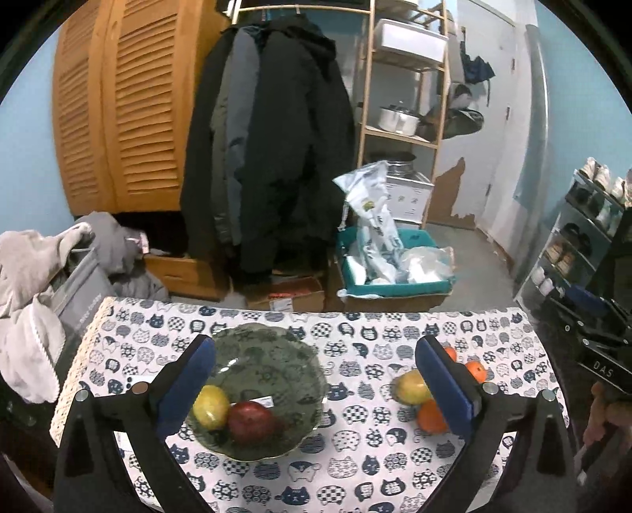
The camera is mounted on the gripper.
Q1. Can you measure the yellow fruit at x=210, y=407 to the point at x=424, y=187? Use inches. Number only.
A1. 34.4

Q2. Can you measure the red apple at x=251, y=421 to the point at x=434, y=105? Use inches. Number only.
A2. 46.9

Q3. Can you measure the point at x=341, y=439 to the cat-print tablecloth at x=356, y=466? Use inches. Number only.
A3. 2.0

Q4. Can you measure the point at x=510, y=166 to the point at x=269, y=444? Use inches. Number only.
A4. 83.3

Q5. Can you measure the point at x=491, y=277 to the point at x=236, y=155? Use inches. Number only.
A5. 62.3

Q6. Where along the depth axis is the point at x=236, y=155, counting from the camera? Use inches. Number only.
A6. 20.7

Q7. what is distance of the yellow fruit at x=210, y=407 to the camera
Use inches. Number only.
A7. 11.3

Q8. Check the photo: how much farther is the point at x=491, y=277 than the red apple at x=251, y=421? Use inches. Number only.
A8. 39.5

